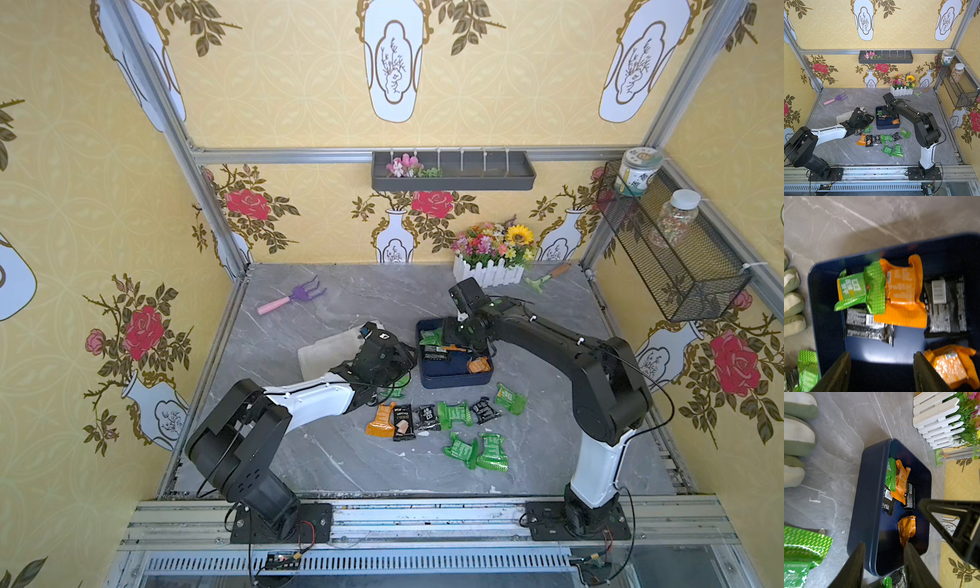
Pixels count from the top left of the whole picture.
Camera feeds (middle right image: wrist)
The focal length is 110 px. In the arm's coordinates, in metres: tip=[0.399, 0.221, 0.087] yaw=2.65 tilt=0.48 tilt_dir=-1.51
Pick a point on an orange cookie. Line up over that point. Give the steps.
Orange cookie: pixel (952, 365)
Going straight down, the gripper lands at: (891, 328)
Gap right in the picture ≈ 0.076 m
Gap up in the picture ≈ -0.031 m
Picture right, in the arm's axes = (cos(yaw), sin(yaw)) = (cos(2.65), sin(2.65)) = (-0.882, 0.472)
Picture up, in the arm's axes = (-sin(yaw), cos(yaw)) = (-0.472, -0.882)
Move = gap right · picture right + gap up · picture up = 0.076 · (-0.882, 0.472) + (-0.031) · (-0.472, -0.882) = (-0.052, 0.063) m
Target = tip + move = (0.399, 0.221) + (-0.052, 0.063) = (0.347, 0.284) m
Distance to move = √((-0.052)² + 0.063²) = 0.082 m
Lined up before moving (within 0.02 m)? 0.082 ≥ 0.02, so no
